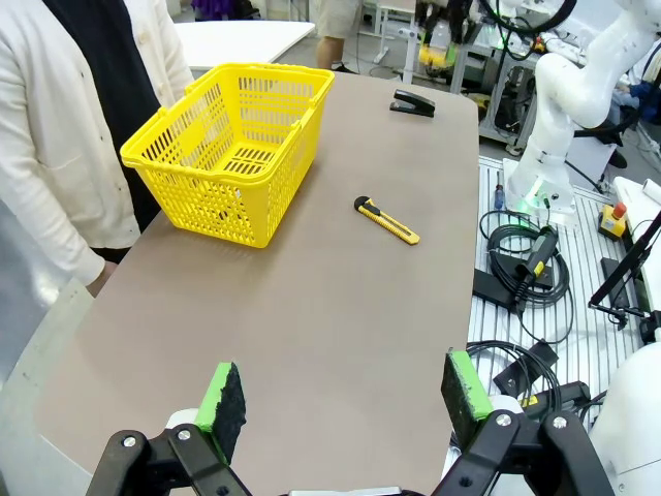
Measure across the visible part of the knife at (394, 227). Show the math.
Actual size ≈ 14.1 cm
Endpoints: (356, 199), (416, 244)
Size in the image = √((416 − 356)² + (244 − 199)²) = 75 px
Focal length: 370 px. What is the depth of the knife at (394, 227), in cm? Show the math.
Depth = focal length × actual size ÷ size in the image = 370 × 14.1 ÷ 75 = 69.6 cm
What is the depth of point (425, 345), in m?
0.523
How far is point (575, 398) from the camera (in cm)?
55.6
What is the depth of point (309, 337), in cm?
52.9
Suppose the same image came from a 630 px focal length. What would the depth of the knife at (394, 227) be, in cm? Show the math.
Depth = focal length × actual size ÷ size in the image = 630 × 14.1 ÷ 75 = 118.4 cm
